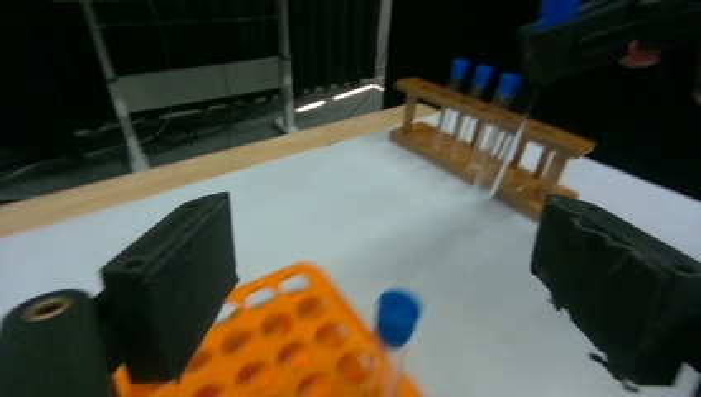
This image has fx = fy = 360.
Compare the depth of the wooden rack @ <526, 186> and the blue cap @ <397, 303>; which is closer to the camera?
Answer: The blue cap
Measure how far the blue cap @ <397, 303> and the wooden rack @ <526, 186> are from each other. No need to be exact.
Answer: ~13 inches
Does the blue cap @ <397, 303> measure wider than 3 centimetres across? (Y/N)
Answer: N
